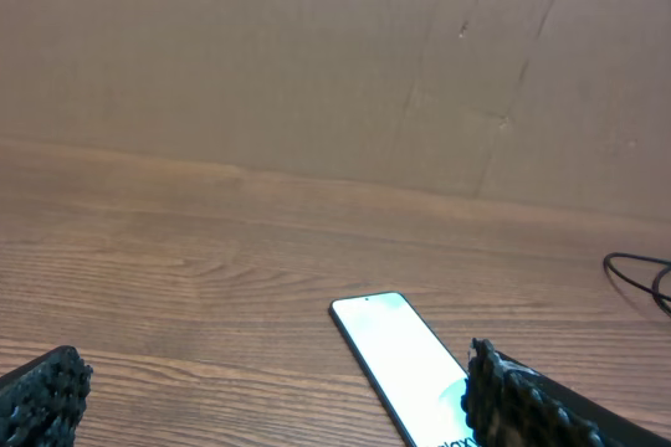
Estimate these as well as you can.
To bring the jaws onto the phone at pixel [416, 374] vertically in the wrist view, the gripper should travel 16.0 centimetres down.
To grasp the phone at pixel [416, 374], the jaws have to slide right.
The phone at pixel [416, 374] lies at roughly 29.9 centimetres from the camera.
